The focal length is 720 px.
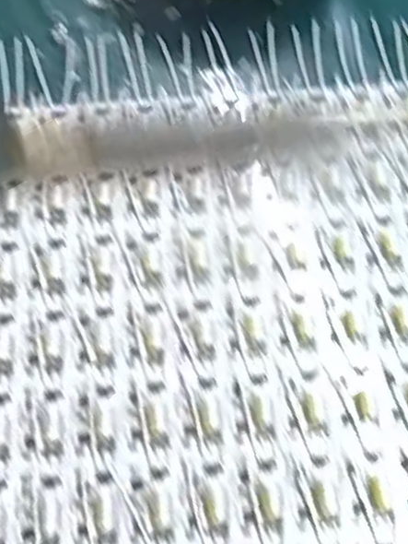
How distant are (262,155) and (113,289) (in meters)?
0.095

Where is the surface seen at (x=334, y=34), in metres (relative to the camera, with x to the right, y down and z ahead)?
(0.071, -0.128, 0.377)

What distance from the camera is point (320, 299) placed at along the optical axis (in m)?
0.337

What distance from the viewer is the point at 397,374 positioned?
325 millimetres

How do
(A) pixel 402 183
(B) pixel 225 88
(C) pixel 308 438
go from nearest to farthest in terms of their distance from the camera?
1. (C) pixel 308 438
2. (A) pixel 402 183
3. (B) pixel 225 88

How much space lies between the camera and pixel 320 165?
0.350m

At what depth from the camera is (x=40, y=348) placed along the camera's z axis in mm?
331

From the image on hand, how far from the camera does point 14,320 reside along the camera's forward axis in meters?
0.337

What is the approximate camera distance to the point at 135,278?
1.113ft

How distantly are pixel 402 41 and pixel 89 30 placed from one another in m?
0.170

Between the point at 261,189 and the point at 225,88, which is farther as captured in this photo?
the point at 225,88

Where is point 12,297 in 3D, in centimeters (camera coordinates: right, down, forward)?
(-8.8, 1.1, 33.9)

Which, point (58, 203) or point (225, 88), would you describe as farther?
point (225, 88)

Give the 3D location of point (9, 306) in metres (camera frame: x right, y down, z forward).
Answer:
(-0.089, 0.015, 0.338)

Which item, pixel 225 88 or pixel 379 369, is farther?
pixel 225 88

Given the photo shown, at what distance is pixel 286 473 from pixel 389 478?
0.043 meters

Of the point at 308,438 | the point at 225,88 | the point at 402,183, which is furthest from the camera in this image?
the point at 225,88

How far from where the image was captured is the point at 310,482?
0.314m

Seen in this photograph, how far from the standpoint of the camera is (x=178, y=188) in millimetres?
347

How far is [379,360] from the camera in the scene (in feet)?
1.075

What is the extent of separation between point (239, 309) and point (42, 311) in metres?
0.090

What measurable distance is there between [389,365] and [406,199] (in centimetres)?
8.1

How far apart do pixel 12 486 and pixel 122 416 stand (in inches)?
2.06
